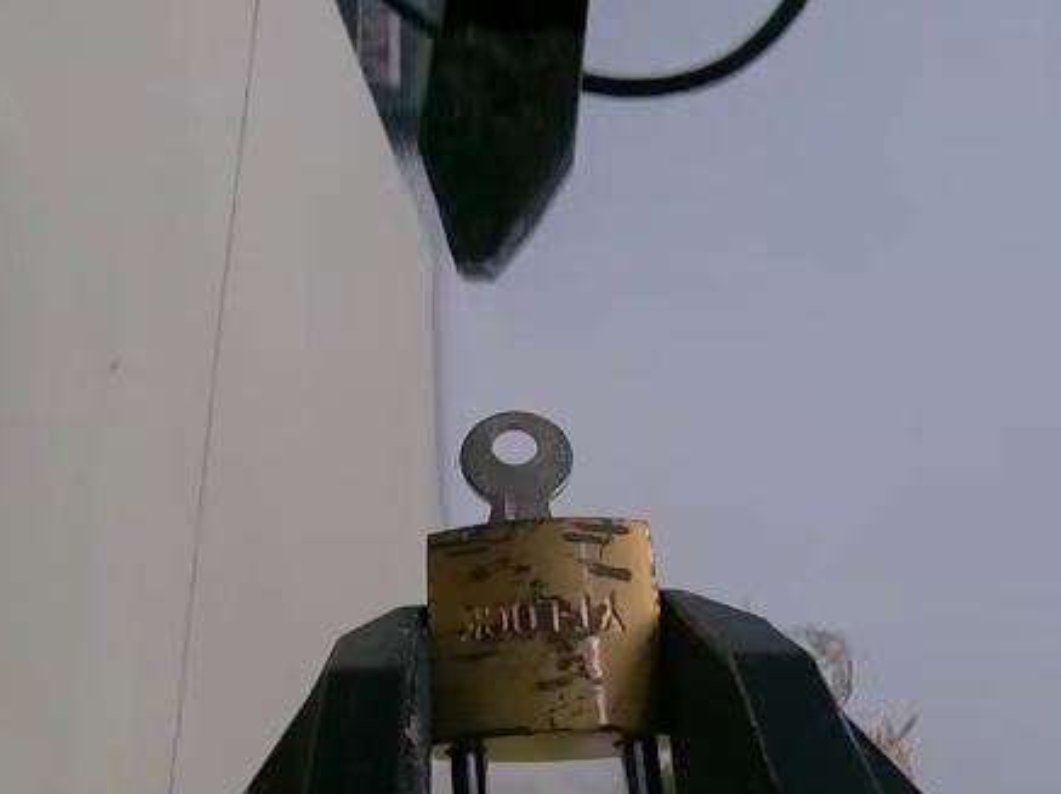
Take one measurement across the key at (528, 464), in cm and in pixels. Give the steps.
Real size ≈ 1.3 cm
Edges: (462, 471), (571, 460)
Size in pixels = √((571 − 462)² + (471 − 460)²) = 110 px
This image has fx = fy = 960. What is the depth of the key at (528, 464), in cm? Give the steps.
Depth = focal length × real size / size in pixels = 960 × 1.3 / 110 = 11.3 cm
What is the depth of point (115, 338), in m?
0.323
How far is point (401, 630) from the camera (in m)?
0.093
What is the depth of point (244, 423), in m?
0.410
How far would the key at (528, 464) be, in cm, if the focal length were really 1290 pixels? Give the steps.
Depth = focal length × real size / size in pixels = 1290 × 1.3 / 110 = 15.2 cm
